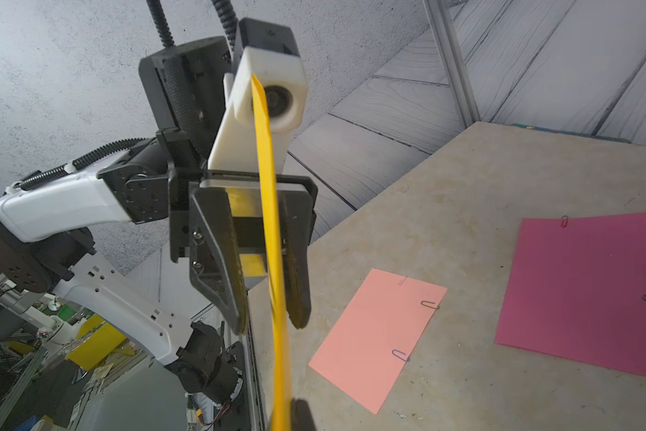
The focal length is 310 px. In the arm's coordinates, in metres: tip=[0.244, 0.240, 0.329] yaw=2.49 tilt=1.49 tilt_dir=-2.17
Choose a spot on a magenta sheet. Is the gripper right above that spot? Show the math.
Magenta sheet: pixel (586, 296)
Going straight down, the gripper lands: below the picture
Offset right in the picture ≈ 0.208 m
Offset up in the picture ≈ 0.213 m
Picture right, in the arm's axes = (cos(yaw), sin(yaw)) = (cos(2.49), sin(2.49)) = (-0.795, 0.606)
Picture up, in the arm's axes = (-sin(yaw), cos(yaw)) = (-0.606, -0.795)
Move = offset right × picture right + offset up × picture up = 0.208 × (-0.795, 0.606) + 0.213 × (-0.606, -0.795) = (-0.294, -0.043) m
New position = tip + move = (0.244, 0.240) + (-0.294, -0.043) = (-0.050, 0.197) m
Distance to move = √((-0.294)² + (-0.043)²) = 0.297 m
Lined up (within 0.02 m)? 0.297 ≥ 0.02, so no
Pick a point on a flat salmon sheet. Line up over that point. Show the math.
Flat salmon sheet: pixel (376, 344)
Going straight down, the gripper lands: below the picture
Offset right in the picture ≈ -0.044 m
Offset up in the picture ≈ 0.258 m
Picture right, in the arm's axes = (cos(yaw), sin(yaw)) = (cos(2.49), sin(2.49)) = (-0.795, 0.606)
Picture up, in the arm's axes = (-sin(yaw), cos(yaw)) = (-0.606, -0.795)
Move = offset right × picture right + offset up × picture up = -0.044 × (-0.795, 0.606) + 0.258 × (-0.606, -0.795) = (-0.121, -0.232) m
New position = tip + move = (0.244, 0.240) + (-0.121, -0.232) = (0.123, 0.008) m
Distance to move = √((-0.121)² + (-0.232)²) = 0.262 m
Already lined up (within 0.02 m)? 0.262 ≥ 0.02, so no
